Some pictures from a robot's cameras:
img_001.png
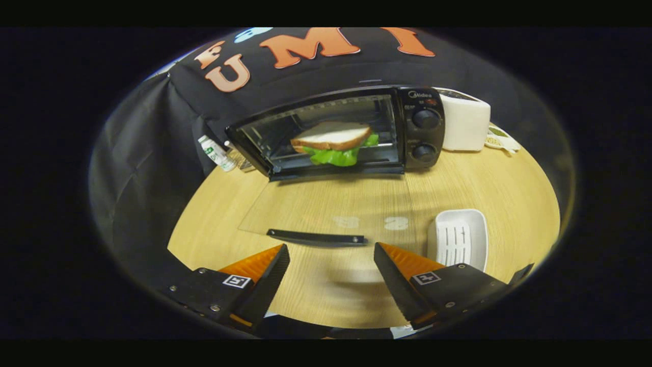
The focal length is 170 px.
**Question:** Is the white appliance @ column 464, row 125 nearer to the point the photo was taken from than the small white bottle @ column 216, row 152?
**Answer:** Yes.

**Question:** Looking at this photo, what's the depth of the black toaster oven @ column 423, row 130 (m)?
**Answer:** Around 0.194 m.

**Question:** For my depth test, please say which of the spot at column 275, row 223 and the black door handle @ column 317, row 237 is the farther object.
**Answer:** The spot at column 275, row 223.

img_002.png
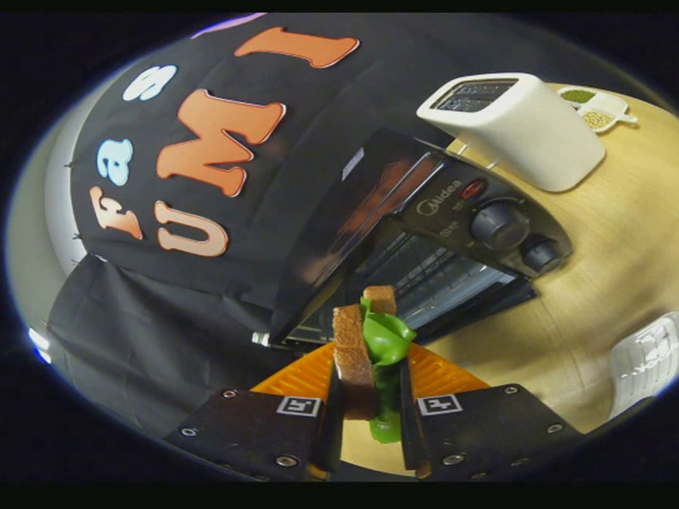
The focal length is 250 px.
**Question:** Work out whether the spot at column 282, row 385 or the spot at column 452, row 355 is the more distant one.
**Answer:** The spot at column 452, row 355.

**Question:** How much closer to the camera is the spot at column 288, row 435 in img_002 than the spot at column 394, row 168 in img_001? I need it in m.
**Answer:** 0.223 m.

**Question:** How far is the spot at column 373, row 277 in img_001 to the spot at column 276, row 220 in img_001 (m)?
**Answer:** Around 0.218 m.

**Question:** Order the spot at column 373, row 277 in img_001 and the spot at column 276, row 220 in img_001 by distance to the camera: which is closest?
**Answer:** The spot at column 373, row 277 in img_001.

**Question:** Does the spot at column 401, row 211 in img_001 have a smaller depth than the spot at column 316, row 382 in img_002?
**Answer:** No.

